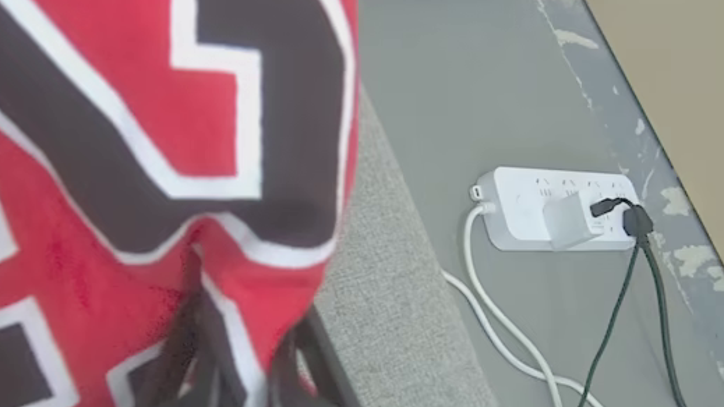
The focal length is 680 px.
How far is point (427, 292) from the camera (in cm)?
25.5
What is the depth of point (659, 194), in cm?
86.0
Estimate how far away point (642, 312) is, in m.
0.771
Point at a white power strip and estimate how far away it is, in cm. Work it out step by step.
Position in the image: (539, 201)
Edge pixels: (554, 170), (554, 250)
Size in the image = 250 - 170 = 80 px
True size ~ 9.3 cm
Depth = focal length * true size / size in the image = 680 * 9.3 / 80 = 79.1 cm
